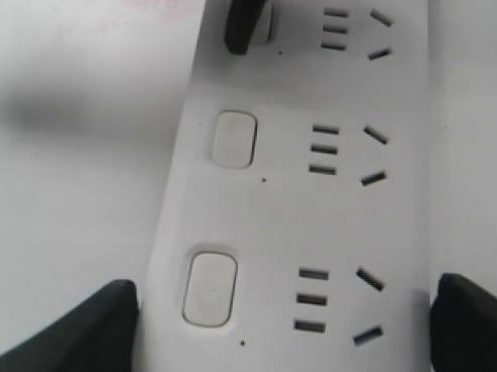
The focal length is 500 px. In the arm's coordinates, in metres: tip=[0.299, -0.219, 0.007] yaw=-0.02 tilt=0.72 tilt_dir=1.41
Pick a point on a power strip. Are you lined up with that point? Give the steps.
Power strip: pixel (293, 224)
Where the gripper would land if lowered vertically: (287, 333)
Offset right in the picture ≈ 0.000 m
Offset up in the picture ≈ 0.024 m
Picture right, in the arm's axes = (cos(yaw), sin(yaw)) = (cos(-0.02), sin(-0.02)) = (1.000, -0.020)
Picture up, in the arm's axes = (-sin(yaw), cos(yaw)) = (0.020, 1.000)
Move = offset right × picture right + offset up × picture up = 0.000 × (1.000, -0.020) + 0.024 × (0.020, 1.000) = (0.000, 0.024) m
Goal = tip + move = (0.299, -0.219) + (0.000, 0.024) = (0.299, -0.195) m
Distance to move = √(0.000² + 0.024²) = 0.024 m
Lined up (within 0.02 m)? 0.024 ≥ 0.02, so no
